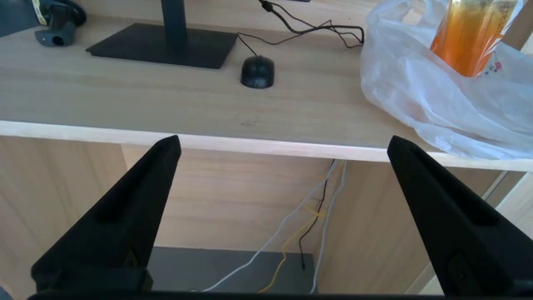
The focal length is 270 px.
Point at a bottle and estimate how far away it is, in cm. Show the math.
Pixel: (476, 22)
Opposite edges: (444, 19), (498, 41)
Apparent size = sqrt((498 - 444)^2 + (41 - 19)^2) = 58 px
Real size ≈ 6.0 cm
Distance = focal length * real size / apparent size = 270 * 6.0 / 58 = 27.9 cm
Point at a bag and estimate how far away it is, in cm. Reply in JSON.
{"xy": [469, 113], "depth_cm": 27.6}
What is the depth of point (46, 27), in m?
0.55
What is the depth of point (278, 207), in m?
1.05
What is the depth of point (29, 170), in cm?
54.1
